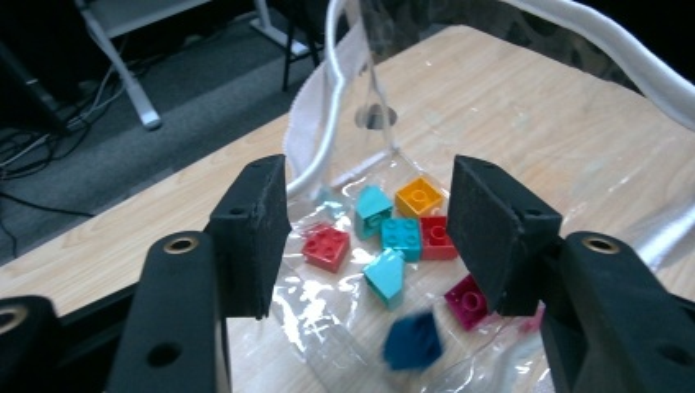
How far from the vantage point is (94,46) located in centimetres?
167.6

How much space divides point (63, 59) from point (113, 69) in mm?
195

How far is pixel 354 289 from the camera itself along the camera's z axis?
0.967ft

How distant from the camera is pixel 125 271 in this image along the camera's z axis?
32.5 centimetres

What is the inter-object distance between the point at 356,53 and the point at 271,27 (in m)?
1.872

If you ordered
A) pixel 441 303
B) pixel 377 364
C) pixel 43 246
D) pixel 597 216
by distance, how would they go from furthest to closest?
pixel 43 246 → pixel 597 216 → pixel 441 303 → pixel 377 364

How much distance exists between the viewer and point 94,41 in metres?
1.663

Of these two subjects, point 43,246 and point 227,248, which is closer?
point 227,248

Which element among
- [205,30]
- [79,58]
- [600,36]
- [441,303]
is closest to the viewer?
[600,36]

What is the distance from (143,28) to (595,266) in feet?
7.307

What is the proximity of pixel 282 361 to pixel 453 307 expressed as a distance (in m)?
0.134

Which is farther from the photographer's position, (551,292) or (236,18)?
(236,18)

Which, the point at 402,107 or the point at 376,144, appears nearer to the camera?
the point at 376,144

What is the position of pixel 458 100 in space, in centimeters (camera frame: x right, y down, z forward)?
(13.5, -11.8, 43.4)

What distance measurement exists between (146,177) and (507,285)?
1503 millimetres

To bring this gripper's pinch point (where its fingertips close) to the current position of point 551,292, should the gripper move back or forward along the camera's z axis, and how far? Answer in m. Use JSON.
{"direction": "back", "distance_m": 0.035}

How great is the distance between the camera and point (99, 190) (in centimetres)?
132.5

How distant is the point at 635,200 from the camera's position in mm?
326

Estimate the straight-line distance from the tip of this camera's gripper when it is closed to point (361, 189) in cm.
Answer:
25.3

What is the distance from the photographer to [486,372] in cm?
24.7

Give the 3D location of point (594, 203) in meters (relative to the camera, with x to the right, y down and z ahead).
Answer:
(0.229, 0.007, 0.328)

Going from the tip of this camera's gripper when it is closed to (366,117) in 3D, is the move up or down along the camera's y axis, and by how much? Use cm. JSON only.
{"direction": "up", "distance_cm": 8.9}

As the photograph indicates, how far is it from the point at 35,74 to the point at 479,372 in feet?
6.960

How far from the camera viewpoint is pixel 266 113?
151.7cm

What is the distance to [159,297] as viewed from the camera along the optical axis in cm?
5.8

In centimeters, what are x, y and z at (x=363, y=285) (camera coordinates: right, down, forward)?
(1.3, 7.4, 29.5)

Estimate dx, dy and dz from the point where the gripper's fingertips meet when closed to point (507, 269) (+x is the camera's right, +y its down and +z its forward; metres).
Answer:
(0.031, 0.021, -0.029)
